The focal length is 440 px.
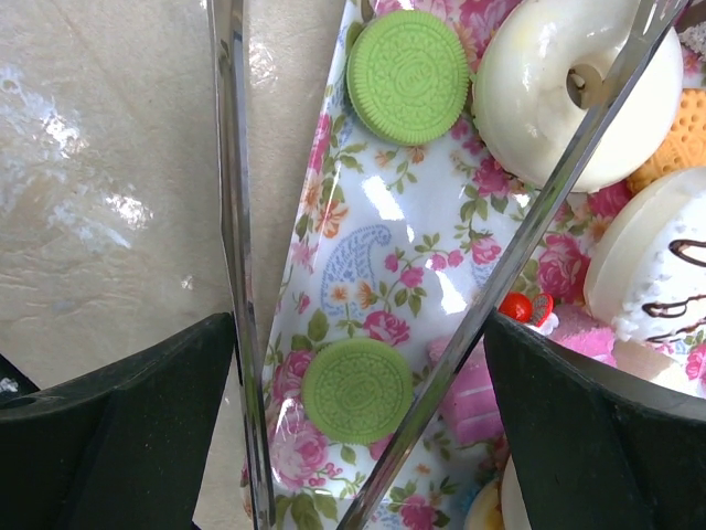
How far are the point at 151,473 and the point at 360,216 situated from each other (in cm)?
10.8

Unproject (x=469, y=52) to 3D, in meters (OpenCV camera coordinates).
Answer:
(0.040, -0.082, 0.162)

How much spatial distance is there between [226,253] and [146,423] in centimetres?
8.1

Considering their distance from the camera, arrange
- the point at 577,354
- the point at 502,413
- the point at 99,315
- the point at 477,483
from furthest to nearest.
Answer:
the point at 477,483, the point at 99,315, the point at 502,413, the point at 577,354

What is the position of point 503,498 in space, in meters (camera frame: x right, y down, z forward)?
(0.049, 0.078, 0.148)

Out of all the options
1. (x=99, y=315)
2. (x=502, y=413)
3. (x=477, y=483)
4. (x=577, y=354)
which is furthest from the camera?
(x=477, y=483)

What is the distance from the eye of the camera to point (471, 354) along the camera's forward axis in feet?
0.526

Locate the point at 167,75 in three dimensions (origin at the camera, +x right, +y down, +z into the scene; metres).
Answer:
(-0.068, -0.068, 0.150)

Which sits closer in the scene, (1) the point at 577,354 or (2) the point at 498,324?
(1) the point at 577,354

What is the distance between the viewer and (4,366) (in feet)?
0.516

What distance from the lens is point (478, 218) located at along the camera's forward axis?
17.3cm

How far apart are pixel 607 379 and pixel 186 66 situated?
0.158 meters

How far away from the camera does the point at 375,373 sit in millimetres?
170

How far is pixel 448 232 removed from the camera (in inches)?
6.80

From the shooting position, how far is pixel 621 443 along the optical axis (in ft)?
0.234

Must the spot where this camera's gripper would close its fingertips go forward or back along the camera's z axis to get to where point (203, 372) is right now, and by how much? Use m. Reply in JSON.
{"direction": "back", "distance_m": 0.028}

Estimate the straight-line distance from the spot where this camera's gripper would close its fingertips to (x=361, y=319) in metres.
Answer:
0.024

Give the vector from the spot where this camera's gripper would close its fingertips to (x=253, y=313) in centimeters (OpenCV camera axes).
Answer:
(-4.0, -0.2, 1.6)

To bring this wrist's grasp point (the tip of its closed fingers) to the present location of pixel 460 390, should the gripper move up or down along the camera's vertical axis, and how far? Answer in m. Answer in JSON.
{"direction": "down", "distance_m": 0.025}

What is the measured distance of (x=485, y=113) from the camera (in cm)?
14.6

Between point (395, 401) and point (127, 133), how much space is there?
5.54 inches

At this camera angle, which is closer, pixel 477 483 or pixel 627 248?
pixel 627 248

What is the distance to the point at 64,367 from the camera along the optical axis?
162 millimetres

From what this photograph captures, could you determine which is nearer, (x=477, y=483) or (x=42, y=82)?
(x=42, y=82)

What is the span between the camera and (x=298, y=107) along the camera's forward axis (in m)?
0.159

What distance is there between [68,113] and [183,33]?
0.048 m

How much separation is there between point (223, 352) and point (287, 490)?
8.0cm
